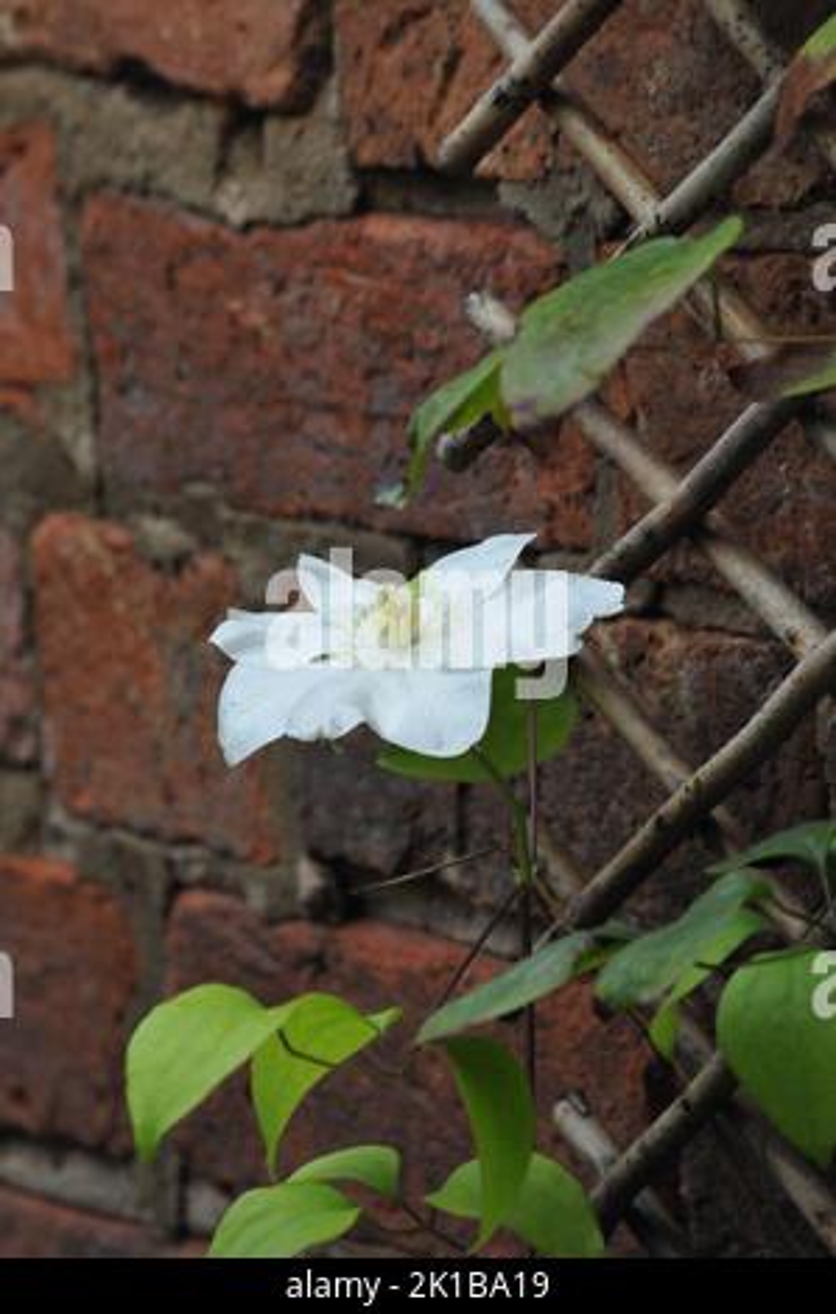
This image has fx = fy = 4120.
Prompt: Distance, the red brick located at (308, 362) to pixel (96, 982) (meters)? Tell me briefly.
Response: The distance of the red brick located at (308, 362) from pixel (96, 982) is about 0.346 m.

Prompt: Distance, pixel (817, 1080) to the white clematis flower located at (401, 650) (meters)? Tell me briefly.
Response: The distance of pixel (817, 1080) from the white clematis flower located at (401, 650) is about 0.193 m.

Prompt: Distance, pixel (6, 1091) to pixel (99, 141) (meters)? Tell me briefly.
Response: The distance of pixel (6, 1091) from pixel (99, 141) is about 0.467 m.

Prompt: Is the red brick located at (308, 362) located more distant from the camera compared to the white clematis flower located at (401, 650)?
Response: Yes.

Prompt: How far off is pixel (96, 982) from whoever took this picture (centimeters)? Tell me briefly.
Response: Looking through the camera, pixel (96, 982) is about 188.8 cm away.

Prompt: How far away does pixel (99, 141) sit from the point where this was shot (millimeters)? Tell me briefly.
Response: The z-distance from the camera to pixel (99, 141) is 1778 mm.

